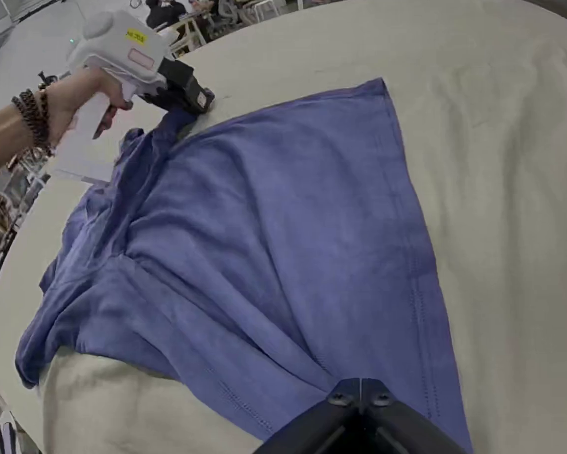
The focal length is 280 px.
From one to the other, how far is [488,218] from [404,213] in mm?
58

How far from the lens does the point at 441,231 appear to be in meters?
0.16

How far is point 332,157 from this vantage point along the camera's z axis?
23.8 cm

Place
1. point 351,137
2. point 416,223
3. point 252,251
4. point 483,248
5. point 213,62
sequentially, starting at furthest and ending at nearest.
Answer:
point 213,62
point 351,137
point 252,251
point 416,223
point 483,248

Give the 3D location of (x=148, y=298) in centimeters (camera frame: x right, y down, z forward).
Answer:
(-11.9, 5.7, 22.5)

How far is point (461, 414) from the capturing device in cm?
9.6

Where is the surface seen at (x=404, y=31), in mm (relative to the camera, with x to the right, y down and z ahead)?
(207, -398, 440)

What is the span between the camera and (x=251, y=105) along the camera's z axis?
1.275 feet

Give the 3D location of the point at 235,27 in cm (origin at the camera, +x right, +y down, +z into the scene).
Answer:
(-100.1, -329.0, 402.0)

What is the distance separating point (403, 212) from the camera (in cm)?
17.6

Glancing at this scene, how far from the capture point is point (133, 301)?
0.23m

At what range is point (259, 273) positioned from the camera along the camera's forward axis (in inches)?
7.86

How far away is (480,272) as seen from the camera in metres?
0.13

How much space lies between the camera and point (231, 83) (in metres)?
0.51

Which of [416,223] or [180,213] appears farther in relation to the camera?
[180,213]

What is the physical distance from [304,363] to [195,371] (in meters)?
0.08

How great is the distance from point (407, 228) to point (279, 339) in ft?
0.35

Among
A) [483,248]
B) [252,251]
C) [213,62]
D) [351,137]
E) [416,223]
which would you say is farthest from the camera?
[213,62]

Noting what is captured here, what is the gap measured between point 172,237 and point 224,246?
0.07 metres

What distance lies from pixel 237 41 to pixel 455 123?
37.08 inches

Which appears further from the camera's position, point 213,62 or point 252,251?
point 213,62

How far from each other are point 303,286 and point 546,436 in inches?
6.58

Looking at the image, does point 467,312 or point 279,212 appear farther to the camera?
point 279,212
